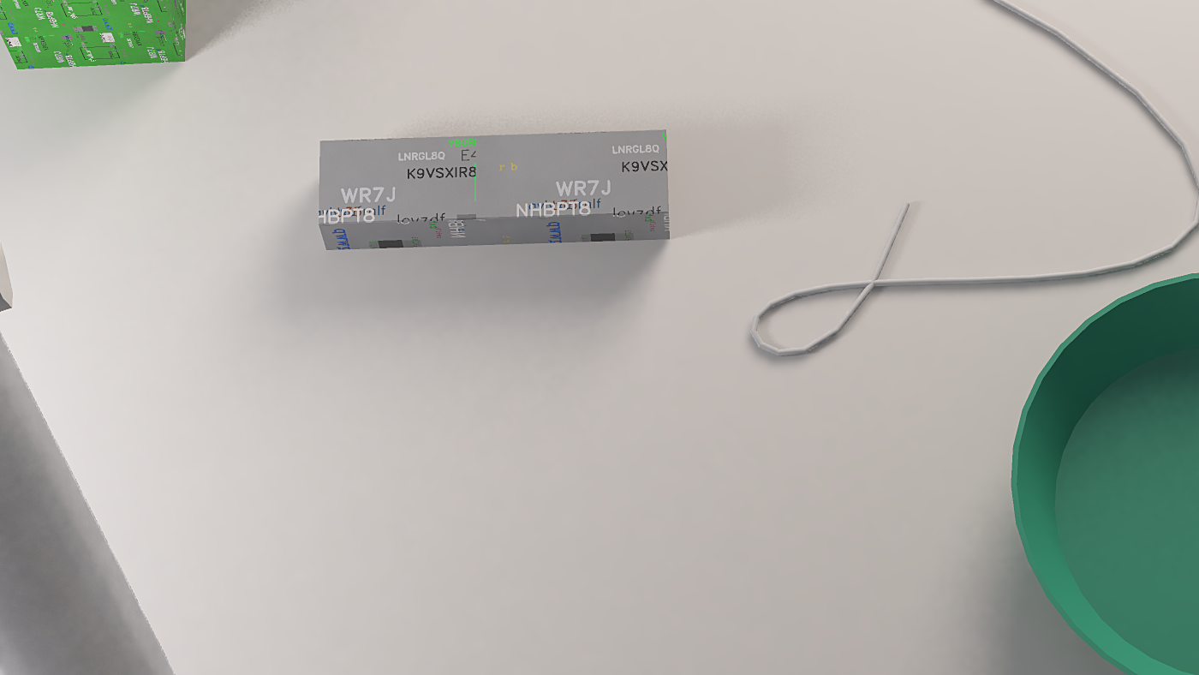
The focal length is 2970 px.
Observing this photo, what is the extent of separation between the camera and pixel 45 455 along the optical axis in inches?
39.78

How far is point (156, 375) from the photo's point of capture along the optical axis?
1.62 metres

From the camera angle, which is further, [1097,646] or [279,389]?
[279,389]

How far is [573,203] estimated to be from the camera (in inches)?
63.28

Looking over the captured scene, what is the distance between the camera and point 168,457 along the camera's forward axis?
1.60 metres

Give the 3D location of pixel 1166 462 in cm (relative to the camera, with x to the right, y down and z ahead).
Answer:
(30.1, 6.6, 157.7)

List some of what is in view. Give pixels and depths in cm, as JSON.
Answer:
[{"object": "box", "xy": [493, 189], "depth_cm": 161.2}]

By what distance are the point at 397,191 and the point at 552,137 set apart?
9.0 cm

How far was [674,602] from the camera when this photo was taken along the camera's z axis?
5.125 ft

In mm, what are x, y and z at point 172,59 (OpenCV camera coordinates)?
(-242, -158, 1684)

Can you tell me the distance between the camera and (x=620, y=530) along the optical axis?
5.176 ft

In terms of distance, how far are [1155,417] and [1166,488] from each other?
0.04m

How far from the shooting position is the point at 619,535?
1.58m

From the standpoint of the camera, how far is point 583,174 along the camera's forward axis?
1.61 meters

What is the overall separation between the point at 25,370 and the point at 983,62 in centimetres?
55.9

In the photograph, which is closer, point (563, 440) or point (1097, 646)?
point (1097, 646)

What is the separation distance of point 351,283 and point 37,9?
0.745 feet
